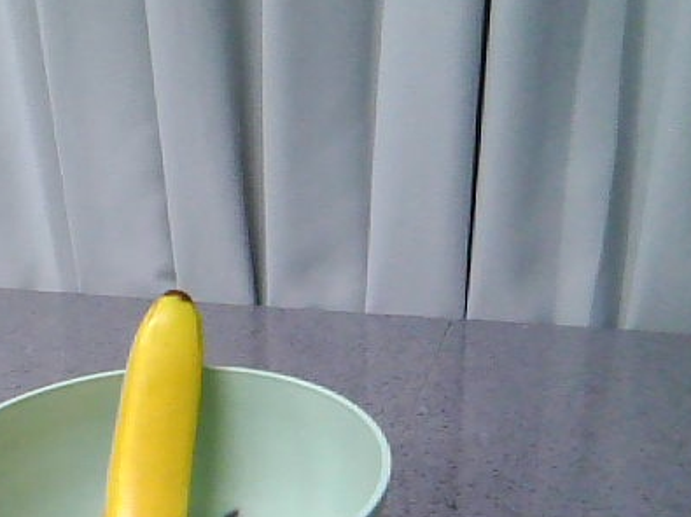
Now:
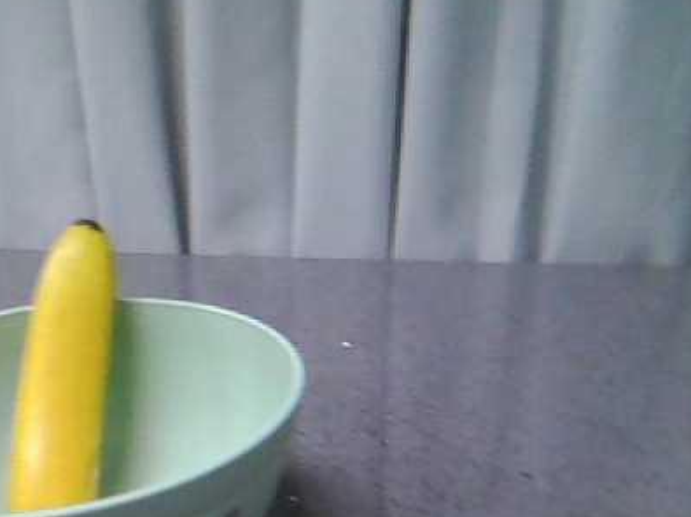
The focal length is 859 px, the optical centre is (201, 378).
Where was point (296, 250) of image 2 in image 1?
[369, 305]
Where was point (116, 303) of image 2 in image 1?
[203, 371]
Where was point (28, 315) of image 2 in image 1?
[121, 380]
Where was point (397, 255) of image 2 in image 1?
[473, 315]
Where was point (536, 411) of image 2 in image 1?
[619, 491]
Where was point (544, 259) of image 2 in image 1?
[625, 324]
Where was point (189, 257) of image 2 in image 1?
[263, 310]
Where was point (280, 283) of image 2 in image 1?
[355, 340]
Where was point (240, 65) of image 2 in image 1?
[322, 126]
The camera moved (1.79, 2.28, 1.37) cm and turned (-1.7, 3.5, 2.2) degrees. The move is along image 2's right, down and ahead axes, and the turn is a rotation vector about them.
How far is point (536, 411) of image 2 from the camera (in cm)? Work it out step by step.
Same point in image 1: (619, 491)
Lens distortion: small
Corrected for the turn = (619, 491) rotated by (1.7, -3.5, -2.2) degrees = (558, 448)
Shift in y = 448 - 411 = 37 px
Pixels from centre = 448 - 378 = 70 px
Depth = (focal length * move down - pixels from centre * move ahead) / shift = (859 * 2.28 - 70 * 1.37) / 37 = (1958.52 - 95.9) / 37 = 1862.62 / 37 = 50.3 cm
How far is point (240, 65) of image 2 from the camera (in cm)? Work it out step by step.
Same point in image 1: (322, 126)
Lens distortion: small
Corrected for the turn = (322, 126) rotated by (1.7, -3.5, -2.2) degrees = (260, 96)
Shift in y = 96 - 65 = 31 px
Pixels from centre = 96 - 378 = -282 px
Depth = (focal length * move down - pixels from centre * move ahead) / shift = (859 * 2.28 - (-282) * 1.37) / 31 = (1958.52 - (-386.34)) / 31 = 2344.86 / 31 = 75.6 cm
